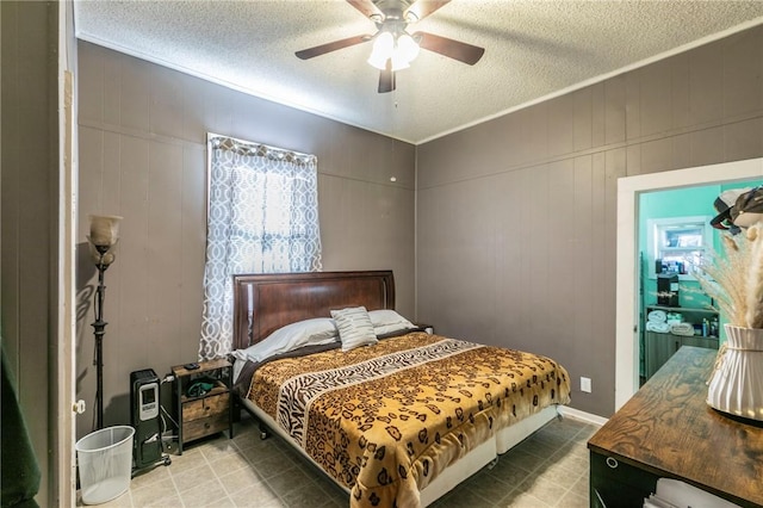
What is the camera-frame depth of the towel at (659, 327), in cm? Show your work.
Opposite edges: (645, 326), (669, 328)
Physical size across the line of sight ≈ 28.5 cm
Size in the image = √((669 - 645)² + (328 - 326)²) = 24 px
Focal length ≈ 350 px
Distance = focal length · physical size / size in the image = 350 · 28.5 / 24 = 415.6 cm
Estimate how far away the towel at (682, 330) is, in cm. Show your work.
Opposite edges: (670, 328), (694, 330)
Physical size across the line of sight ≈ 27.0 cm
Size in the image = √((694 - 670)² + (330 - 328)²) = 24 px
Distance = focal length · physical size / size in the image = 350 · 27.0 / 24 = 393.8 cm
